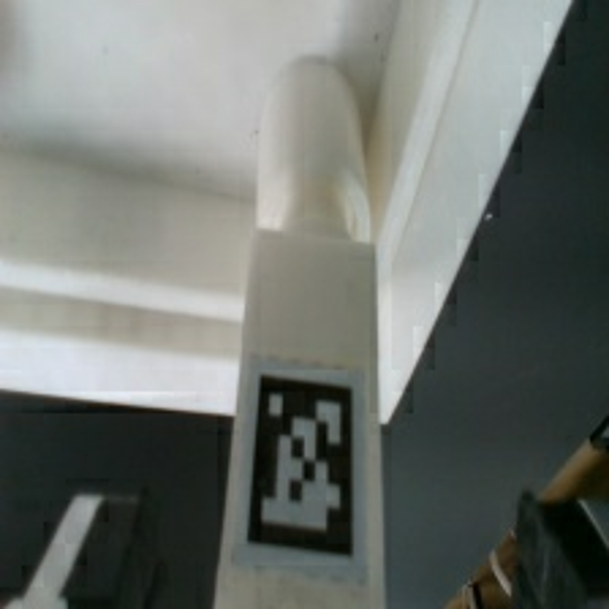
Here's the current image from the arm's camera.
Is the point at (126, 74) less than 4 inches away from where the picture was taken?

no

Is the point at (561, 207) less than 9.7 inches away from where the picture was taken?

yes

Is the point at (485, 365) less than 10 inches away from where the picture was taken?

yes

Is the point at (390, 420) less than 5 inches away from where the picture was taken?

no

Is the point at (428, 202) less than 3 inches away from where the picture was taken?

no

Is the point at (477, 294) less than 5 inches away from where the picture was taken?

no

